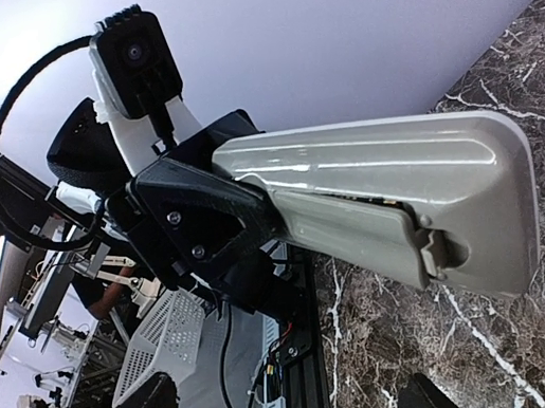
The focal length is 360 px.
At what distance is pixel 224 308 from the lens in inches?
31.18

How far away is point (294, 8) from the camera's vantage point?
51.5 centimetres

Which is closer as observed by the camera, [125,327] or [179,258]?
[179,258]

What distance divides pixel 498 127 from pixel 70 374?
380.7cm

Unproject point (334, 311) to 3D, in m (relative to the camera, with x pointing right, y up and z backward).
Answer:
(0.086, -0.149, -0.483)

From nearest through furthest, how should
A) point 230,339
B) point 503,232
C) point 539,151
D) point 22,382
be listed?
point 503,232 → point 539,151 → point 230,339 → point 22,382

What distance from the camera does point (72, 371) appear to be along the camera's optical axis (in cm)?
280.0

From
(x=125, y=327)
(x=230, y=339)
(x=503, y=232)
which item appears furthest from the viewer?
(x=125, y=327)

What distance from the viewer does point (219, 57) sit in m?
0.56

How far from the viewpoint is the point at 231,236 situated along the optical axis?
0.18 meters

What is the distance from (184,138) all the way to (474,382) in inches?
11.90

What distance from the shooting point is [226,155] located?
0.15m

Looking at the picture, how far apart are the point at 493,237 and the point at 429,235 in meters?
0.01

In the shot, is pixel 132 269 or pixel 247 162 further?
pixel 132 269

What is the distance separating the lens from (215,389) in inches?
24.26

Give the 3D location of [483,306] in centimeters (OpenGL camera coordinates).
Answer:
(19.9, -9.6, -29.4)

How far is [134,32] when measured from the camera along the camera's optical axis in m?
0.15

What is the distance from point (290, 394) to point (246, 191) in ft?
1.36

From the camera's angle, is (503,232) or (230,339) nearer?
(503,232)

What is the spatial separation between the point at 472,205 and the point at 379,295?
38.9 cm

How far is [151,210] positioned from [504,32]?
606mm

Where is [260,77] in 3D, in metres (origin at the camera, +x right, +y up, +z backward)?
(-0.020, 0.208, -0.573)

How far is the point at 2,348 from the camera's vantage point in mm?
2509
